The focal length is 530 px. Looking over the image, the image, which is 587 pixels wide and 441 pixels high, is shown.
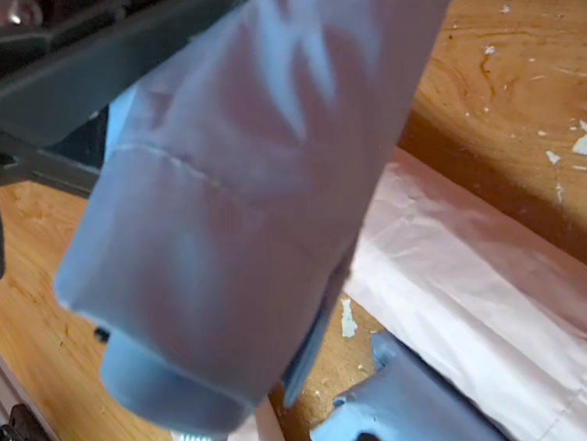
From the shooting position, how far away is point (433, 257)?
23.2 centimetres

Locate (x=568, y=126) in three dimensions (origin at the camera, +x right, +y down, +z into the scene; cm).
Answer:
(11.5, -3.9, 24.7)

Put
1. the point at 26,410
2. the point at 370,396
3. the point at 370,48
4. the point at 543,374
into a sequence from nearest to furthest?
the point at 370,48 → the point at 543,374 → the point at 370,396 → the point at 26,410

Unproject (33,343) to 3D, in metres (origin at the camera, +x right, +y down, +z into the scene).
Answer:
(-0.269, 0.117, 0.515)

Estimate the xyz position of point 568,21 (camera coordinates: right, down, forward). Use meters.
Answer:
(0.117, -0.082, 0.247)

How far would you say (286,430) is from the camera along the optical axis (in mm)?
330

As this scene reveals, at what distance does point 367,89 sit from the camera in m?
0.10

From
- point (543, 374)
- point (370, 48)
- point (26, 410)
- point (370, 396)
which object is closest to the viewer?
point (370, 48)

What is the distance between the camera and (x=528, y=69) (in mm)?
255

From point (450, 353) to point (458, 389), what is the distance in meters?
0.02

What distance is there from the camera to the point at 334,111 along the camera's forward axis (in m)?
0.10

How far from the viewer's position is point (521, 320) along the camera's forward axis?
0.22 meters

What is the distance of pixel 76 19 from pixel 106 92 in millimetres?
15

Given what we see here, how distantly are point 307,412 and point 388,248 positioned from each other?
0.422 ft

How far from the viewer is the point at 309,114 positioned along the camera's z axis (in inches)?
3.78

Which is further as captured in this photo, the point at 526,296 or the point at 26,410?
the point at 26,410

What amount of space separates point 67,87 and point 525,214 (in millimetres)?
216

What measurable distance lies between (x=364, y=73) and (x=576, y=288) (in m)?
0.16

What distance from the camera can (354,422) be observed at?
0.792 feet

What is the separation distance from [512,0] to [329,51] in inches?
7.88

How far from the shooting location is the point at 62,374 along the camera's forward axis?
480mm
